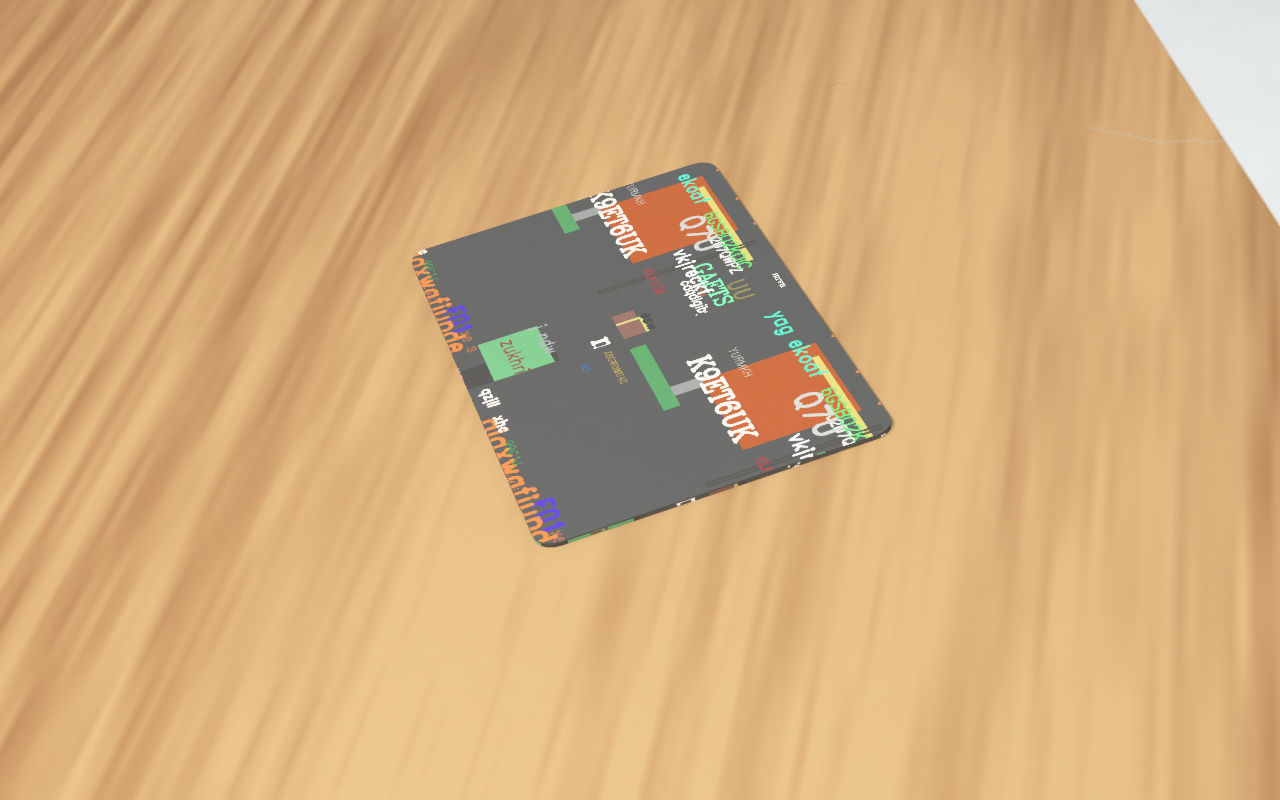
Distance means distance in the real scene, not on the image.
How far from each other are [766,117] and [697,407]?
0.084 metres

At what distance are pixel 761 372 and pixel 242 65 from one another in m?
0.161

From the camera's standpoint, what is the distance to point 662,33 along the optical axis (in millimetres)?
459

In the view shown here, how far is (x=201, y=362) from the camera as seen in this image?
1.304ft

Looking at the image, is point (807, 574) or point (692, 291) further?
point (692, 291)

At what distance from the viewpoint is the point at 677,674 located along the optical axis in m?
0.317

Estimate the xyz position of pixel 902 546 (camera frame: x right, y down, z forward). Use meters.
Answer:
(0.035, 0.020, 0.330)

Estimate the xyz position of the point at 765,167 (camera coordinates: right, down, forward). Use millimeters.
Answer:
(21, -39, 414)

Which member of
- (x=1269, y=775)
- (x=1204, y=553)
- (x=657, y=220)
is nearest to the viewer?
(x=1269, y=775)

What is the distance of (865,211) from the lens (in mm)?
398

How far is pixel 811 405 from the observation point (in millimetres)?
357

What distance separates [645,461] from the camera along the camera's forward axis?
0.353 meters

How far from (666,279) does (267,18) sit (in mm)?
143

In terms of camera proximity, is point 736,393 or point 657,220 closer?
point 736,393

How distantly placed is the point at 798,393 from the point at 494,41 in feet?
0.453

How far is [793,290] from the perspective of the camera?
1.252 ft

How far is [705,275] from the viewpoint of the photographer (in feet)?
1.278
